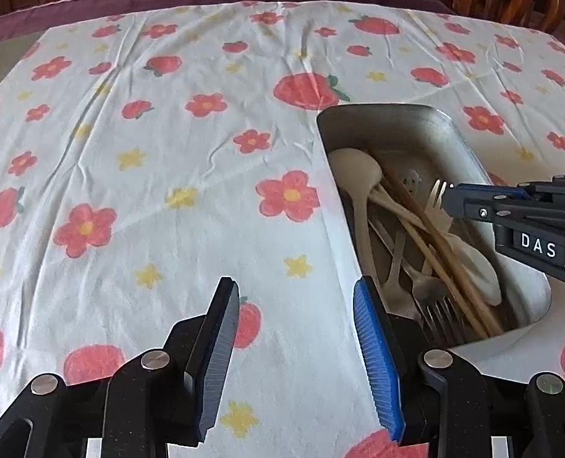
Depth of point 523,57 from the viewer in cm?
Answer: Roughly 51.9 cm
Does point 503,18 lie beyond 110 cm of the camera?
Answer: Nope
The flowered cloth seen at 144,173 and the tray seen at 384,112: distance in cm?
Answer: Roughly 21.5 cm
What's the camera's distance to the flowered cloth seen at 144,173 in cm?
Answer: Roughly 31.9 cm
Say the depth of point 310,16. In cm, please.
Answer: Roughly 54.5 cm
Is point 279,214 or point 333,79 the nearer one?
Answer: Point 279,214
